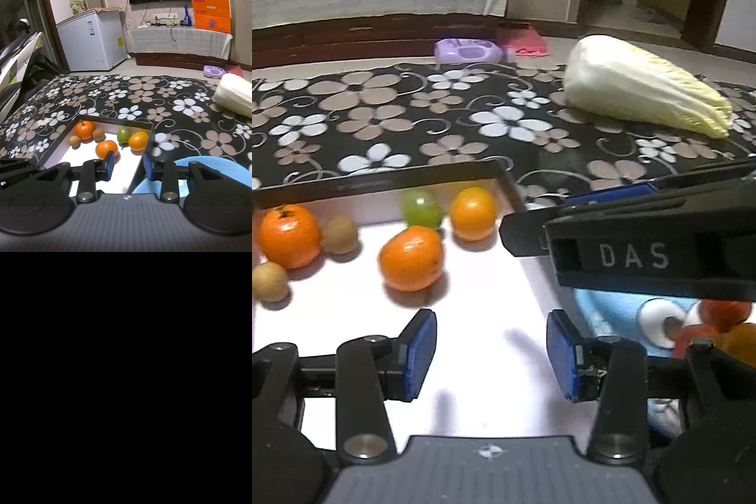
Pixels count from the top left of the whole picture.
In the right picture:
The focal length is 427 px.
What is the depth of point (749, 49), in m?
2.436
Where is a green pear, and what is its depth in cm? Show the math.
Location: (421, 208)
Edge pixels: (401, 209), (440, 209)
Size in pixels = 440 - 401 = 39 px
Real size ≈ 2.6 cm
Depth = focal length · real size / size in pixels = 427 · 2.6 / 39 = 28.5 cm
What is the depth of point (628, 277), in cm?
9.9
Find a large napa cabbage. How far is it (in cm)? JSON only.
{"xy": [644, 93], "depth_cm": 40.9}
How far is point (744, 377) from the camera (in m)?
0.075
